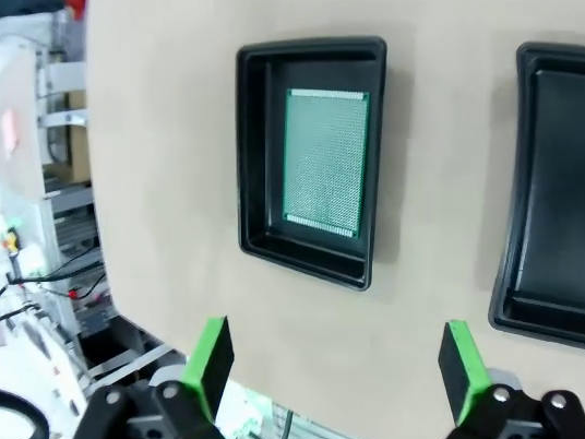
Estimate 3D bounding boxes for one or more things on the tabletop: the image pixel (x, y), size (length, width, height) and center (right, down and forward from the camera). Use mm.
- black plastic tray: [265, 72], [189, 138, 32], [13, -49, 315] mm

